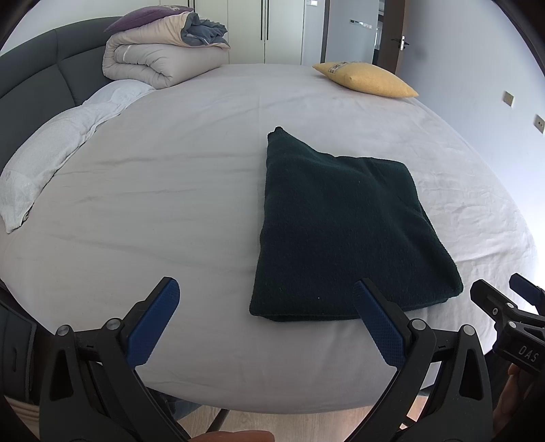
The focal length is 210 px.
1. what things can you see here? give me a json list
["dark green cloth", "bed with pale sheet", "dark headboard", "white pillow", "rolled-up bedding", "purple cushion", "yellow cushion", "white cabinet", "door", "wall sockets or switches", "black gripper jaws with blue pads"]
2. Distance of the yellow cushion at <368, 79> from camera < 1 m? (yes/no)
Yes.
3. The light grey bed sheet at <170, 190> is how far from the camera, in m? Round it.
Somewhere near 0.32 m.
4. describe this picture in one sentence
a dark green cloth lies on a bed with a pale sheet, with bedding and a yellow cushion at its edges and black gripper jaws with blue pads in the foreground.
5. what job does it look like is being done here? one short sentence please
it looks like a dark piece of cloth laid out on a bed is being folded.
